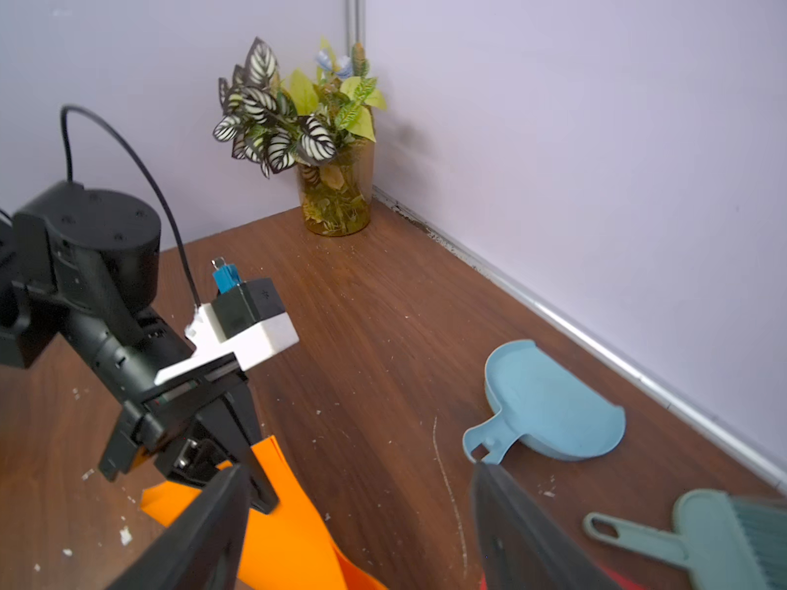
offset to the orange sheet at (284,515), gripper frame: 0.044 m left, 0.141 m down and 0.079 m forward
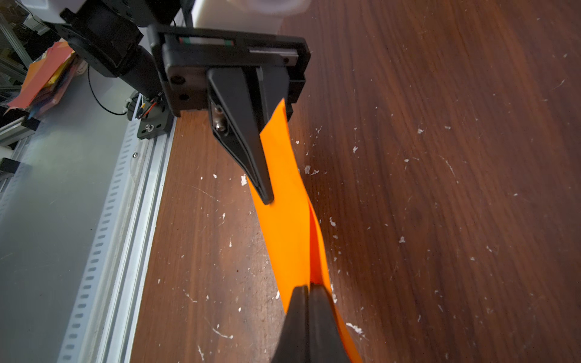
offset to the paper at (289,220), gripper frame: 0.006 m left, 0.024 m up and 0.024 m forward
